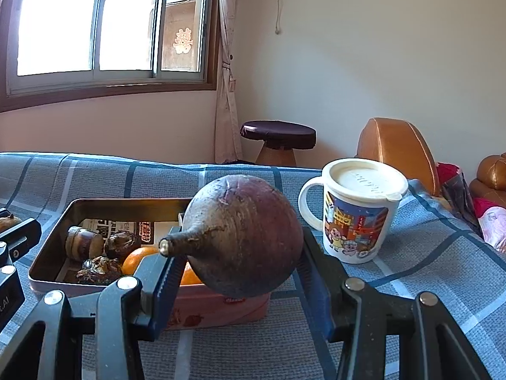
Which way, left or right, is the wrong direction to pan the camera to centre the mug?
Left

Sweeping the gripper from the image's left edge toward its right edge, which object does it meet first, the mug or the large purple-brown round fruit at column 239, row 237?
The large purple-brown round fruit

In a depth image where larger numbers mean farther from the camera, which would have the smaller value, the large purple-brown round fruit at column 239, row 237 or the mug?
The large purple-brown round fruit

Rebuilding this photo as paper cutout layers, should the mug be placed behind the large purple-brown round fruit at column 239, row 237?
Yes

